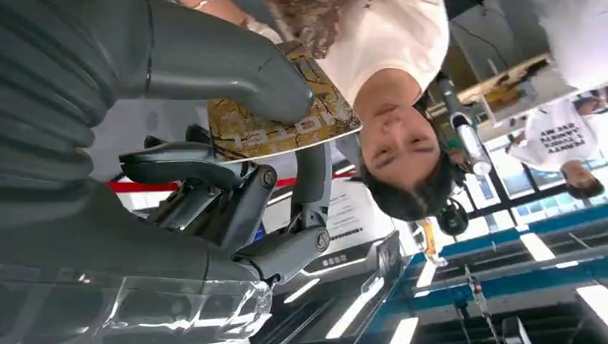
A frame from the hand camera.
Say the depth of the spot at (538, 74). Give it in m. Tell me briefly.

I'd say 2.16m.

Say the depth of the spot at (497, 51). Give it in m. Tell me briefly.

I'd say 2.09m.

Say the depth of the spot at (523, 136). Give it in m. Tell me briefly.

I'd say 2.45m.

